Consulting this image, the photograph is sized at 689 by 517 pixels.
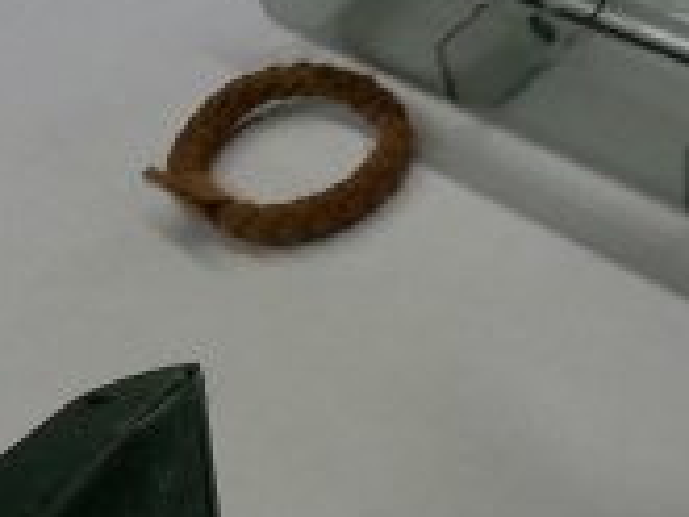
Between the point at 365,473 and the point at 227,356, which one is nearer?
the point at 365,473

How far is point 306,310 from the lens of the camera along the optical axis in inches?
7.13

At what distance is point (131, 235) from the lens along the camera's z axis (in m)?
0.210

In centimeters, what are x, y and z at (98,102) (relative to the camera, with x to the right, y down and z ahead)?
(-5.9, -3.8, 24.7)

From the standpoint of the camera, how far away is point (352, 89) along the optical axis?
8.35 inches

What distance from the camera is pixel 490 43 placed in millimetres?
172

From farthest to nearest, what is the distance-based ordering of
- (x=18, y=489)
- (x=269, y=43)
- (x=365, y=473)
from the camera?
(x=269, y=43)
(x=365, y=473)
(x=18, y=489)

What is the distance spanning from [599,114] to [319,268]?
2.49 inches

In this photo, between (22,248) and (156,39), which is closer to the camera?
(22,248)

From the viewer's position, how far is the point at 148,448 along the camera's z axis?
0.081 metres

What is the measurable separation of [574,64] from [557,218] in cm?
3.3

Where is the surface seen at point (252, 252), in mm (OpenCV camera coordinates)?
(-18, -1, 196)

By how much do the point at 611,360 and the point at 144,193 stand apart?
0.115m

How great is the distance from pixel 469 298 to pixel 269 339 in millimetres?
39

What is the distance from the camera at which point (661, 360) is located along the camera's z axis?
15.0cm

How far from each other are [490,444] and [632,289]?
0.132 ft

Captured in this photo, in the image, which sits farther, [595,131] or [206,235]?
[206,235]

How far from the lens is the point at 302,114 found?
8.73 inches

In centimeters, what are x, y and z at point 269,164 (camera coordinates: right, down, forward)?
(-1.5, -2.1, 21.3)

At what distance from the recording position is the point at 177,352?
0.184 meters

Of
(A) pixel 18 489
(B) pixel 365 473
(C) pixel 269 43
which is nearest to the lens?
(A) pixel 18 489

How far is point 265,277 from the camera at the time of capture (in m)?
0.190
